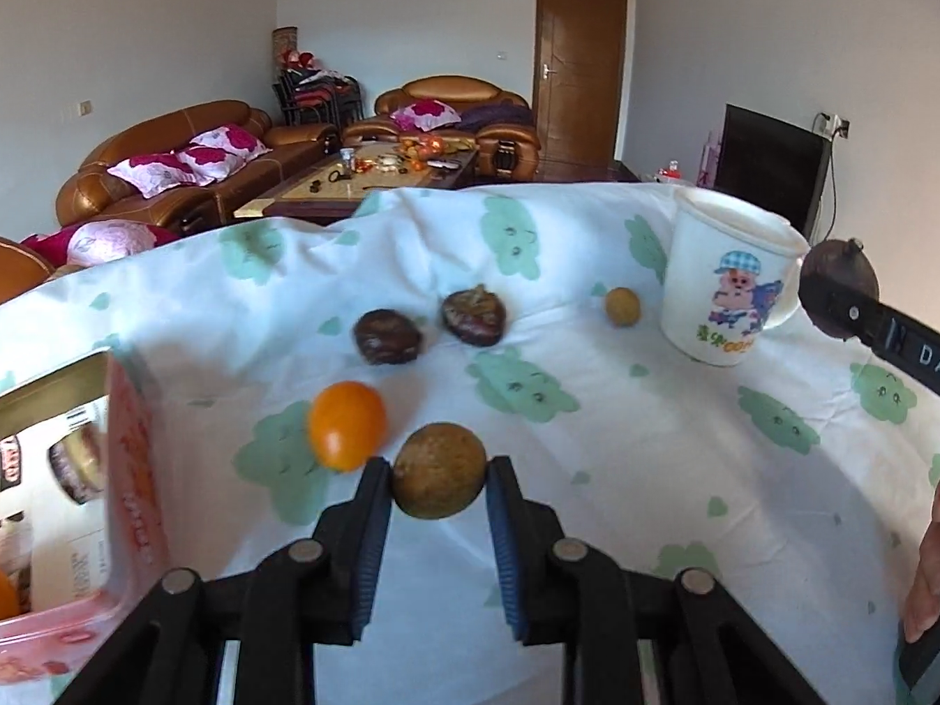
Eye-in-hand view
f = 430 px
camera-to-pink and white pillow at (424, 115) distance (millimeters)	3028
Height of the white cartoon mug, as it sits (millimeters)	99
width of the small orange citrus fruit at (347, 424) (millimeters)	36
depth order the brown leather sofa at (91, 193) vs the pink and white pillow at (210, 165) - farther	pink and white pillow
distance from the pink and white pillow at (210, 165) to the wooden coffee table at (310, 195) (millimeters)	1113
